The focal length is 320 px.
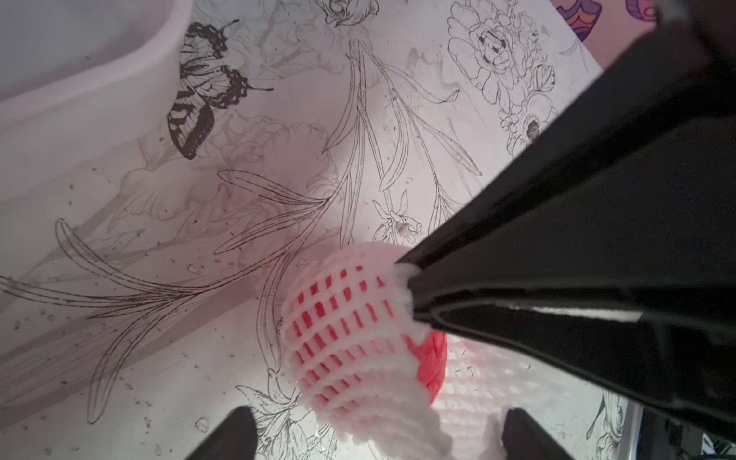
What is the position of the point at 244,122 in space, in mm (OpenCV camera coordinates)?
(-73, -59, 198)

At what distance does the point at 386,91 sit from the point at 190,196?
0.151 meters

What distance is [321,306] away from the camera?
110 millimetres

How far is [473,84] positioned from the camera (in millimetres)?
287

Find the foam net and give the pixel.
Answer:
(346, 340)

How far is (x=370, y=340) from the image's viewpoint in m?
0.096

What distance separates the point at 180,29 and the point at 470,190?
0.203 m

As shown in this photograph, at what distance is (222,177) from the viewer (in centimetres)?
18.5

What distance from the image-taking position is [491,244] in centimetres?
6.8

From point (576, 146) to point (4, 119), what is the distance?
6.00 inches

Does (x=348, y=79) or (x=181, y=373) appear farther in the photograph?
(x=348, y=79)

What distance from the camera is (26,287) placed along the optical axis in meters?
0.143

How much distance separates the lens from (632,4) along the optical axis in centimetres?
37.8

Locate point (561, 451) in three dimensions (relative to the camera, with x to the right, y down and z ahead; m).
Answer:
(0.045, 0.048, 0.071)

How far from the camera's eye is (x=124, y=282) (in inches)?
6.14

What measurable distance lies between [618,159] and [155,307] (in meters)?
0.185

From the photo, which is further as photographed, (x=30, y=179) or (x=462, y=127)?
(x=462, y=127)

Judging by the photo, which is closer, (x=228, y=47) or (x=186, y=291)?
(x=186, y=291)

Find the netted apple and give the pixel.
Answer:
(432, 365)
